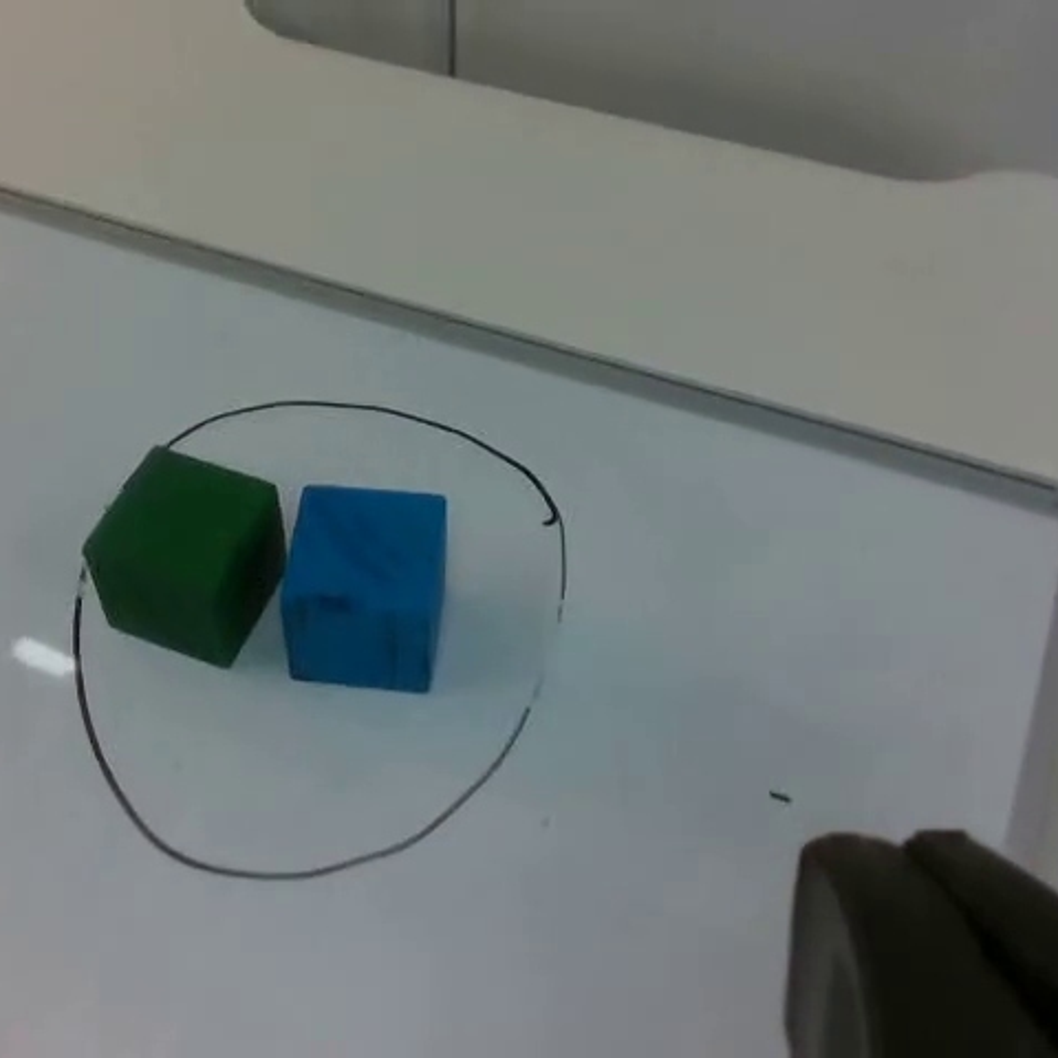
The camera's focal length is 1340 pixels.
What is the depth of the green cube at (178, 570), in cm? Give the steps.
Real span ≈ 6.7 cm
Edges: (153, 643), (215, 466)
Span in pixels = √((215 − 153)² + (643 − 466)²) = 188 px
Depth = focal length × real span ÷ span in pixels = 1340 × 6.7 ÷ 188 = 47.8 cm
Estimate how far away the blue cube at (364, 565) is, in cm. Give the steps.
Real span ≈ 6.8 cm
Edges: (355, 686), (371, 491)
Span in pixels = √((371 − 355)² + (686 − 491)²) = 196 px
Depth = focal length × real span ÷ span in pixels = 1340 × 6.8 ÷ 196 = 46.5 cm
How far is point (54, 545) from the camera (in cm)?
51.0
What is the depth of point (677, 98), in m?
0.70
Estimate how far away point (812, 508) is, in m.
0.51
